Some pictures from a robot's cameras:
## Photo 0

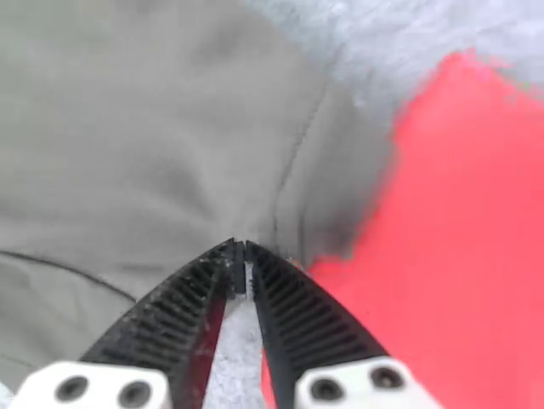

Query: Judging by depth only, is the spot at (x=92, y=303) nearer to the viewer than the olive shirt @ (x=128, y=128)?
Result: No.
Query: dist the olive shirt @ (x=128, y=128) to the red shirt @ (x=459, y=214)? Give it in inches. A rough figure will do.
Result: 5
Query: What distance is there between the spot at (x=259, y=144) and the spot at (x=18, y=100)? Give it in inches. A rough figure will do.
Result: 3
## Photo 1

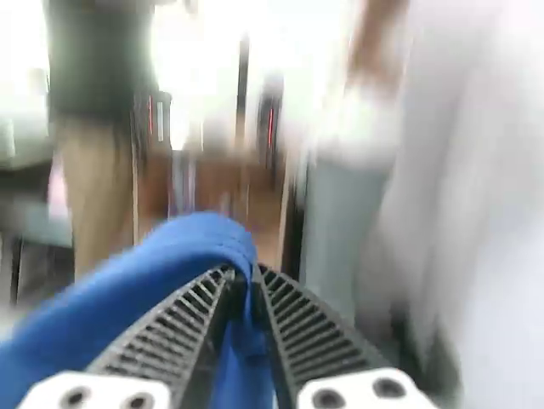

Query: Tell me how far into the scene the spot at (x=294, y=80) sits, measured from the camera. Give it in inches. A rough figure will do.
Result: 65
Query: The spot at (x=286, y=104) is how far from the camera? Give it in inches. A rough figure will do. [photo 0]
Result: 5
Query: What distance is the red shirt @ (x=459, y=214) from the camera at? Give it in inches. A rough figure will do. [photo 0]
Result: 5
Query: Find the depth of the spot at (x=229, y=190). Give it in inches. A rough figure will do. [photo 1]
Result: 56
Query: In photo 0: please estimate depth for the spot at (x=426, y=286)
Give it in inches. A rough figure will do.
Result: 6
